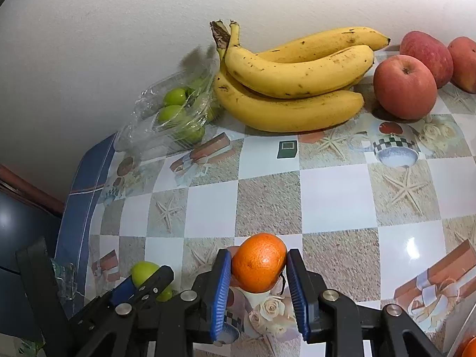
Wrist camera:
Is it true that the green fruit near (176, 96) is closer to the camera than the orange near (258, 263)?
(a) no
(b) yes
a
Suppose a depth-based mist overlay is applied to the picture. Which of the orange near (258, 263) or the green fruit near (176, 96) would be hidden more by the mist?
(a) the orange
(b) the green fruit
b
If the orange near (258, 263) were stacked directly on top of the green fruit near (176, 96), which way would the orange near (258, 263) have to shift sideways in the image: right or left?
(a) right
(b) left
b
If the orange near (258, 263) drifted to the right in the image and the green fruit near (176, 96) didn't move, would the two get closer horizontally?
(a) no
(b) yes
a
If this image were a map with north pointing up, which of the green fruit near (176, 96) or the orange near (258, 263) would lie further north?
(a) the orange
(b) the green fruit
b
